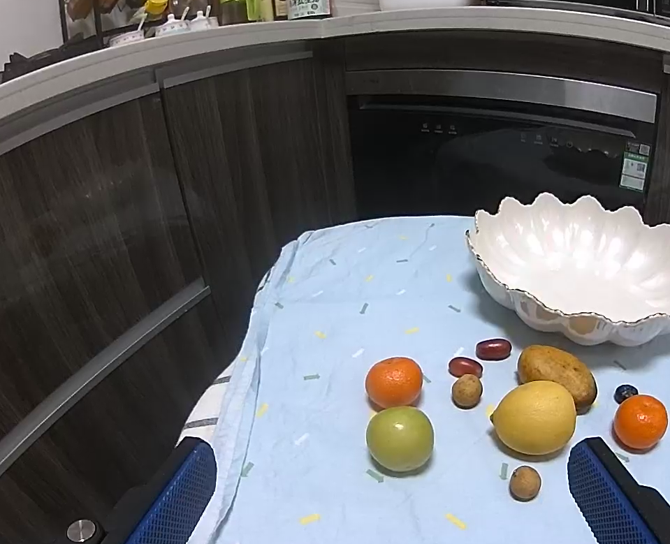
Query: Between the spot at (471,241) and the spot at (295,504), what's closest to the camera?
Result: spot at (295,504)
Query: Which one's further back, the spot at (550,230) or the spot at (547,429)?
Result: spot at (550,230)
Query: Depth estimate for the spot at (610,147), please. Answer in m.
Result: 0.584
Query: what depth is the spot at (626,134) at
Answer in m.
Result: 0.556
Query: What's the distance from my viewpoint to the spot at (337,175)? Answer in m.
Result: 0.924
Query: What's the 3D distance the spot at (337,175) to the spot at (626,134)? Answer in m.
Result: 0.588
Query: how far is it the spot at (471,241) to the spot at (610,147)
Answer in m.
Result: 0.381
